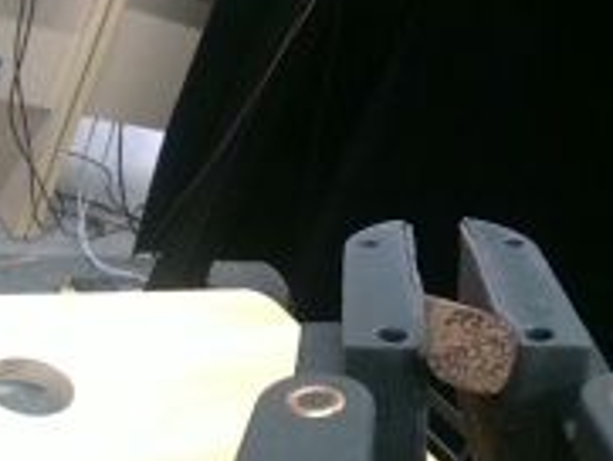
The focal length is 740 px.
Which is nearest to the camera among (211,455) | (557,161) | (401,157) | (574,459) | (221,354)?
(574,459)

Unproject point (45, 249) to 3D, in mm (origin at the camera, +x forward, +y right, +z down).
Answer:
(1749, -600, 44)

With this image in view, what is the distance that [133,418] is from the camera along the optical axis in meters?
0.43

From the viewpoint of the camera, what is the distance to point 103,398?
0.44m

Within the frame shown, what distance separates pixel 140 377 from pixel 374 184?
1150mm

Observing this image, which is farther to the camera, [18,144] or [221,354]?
[18,144]

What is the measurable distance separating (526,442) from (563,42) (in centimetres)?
132.8

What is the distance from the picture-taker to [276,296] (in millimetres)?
1688

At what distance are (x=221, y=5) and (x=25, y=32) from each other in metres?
0.39

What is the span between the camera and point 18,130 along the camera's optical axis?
158.2 cm

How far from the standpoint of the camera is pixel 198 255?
158.9cm

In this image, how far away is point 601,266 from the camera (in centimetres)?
120.1

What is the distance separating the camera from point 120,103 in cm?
171.1

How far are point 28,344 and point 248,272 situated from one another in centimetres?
125.9

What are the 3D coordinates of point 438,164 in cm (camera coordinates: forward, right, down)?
(145.9, 26.6, -13.2)

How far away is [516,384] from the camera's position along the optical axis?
0.08 metres

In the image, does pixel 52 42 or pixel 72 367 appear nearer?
pixel 72 367

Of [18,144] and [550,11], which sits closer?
[550,11]

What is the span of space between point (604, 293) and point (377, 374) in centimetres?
122.1

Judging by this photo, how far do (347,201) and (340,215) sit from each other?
0.111 ft

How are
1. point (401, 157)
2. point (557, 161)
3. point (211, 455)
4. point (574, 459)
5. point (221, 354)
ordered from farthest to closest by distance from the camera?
point (401, 157)
point (557, 161)
point (221, 354)
point (211, 455)
point (574, 459)

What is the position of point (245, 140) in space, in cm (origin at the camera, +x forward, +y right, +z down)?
(151.7, -12.1, -18.3)

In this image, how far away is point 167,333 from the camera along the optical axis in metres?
0.53
